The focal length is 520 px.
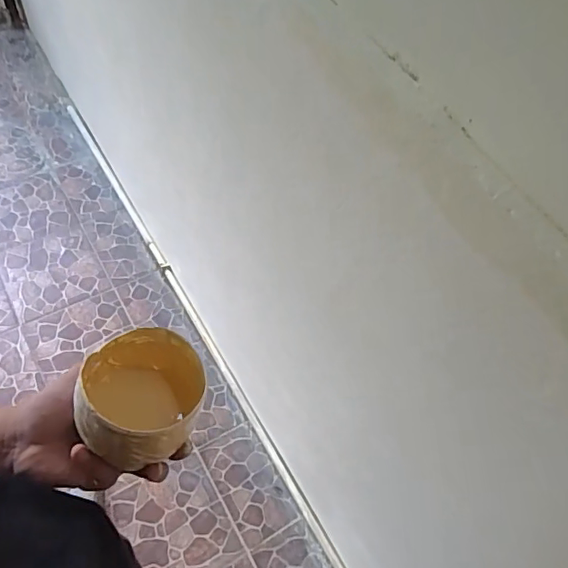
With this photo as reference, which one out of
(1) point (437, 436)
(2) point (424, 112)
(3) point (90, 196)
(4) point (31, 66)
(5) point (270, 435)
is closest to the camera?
(2) point (424, 112)

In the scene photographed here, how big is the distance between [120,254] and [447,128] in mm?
1469

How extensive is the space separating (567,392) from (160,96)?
5.180 ft

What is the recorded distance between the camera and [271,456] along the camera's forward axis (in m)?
1.45

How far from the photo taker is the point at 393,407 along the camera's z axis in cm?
75.9

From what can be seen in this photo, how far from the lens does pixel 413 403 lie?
0.70 m

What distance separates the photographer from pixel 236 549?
1.34 m

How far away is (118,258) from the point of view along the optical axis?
177.2cm

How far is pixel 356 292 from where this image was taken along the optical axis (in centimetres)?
73.9

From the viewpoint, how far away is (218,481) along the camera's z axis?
1422 millimetres

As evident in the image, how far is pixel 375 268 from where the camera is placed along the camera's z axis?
2.251 feet

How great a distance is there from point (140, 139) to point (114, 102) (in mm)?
219

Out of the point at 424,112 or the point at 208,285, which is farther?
the point at 208,285

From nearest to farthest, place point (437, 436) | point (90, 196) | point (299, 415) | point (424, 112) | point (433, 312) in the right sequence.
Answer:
point (424, 112) → point (433, 312) → point (437, 436) → point (299, 415) → point (90, 196)

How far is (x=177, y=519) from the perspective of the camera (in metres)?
1.36

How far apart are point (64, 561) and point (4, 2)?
8.655 feet

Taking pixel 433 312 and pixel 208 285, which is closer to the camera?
pixel 433 312

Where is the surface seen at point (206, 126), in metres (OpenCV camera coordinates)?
(-0.227, -0.459, 1.523)

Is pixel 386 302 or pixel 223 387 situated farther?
pixel 223 387

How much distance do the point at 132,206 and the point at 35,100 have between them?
73.5cm

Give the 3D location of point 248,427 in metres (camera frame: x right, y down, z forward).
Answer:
(-0.103, 0.418, 1.512)

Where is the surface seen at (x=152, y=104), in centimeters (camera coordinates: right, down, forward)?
(-44.4, -60.2, 175.4)

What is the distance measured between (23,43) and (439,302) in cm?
245.7
